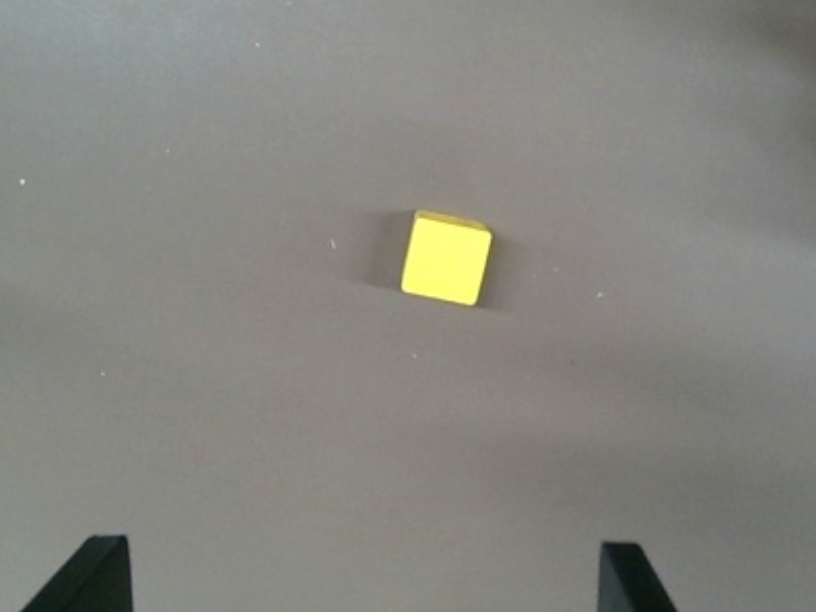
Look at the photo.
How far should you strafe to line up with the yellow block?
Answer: right by 3.0 cm
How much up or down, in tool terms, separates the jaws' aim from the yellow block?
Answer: up by 3.3 cm
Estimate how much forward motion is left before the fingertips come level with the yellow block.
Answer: 35.7 cm
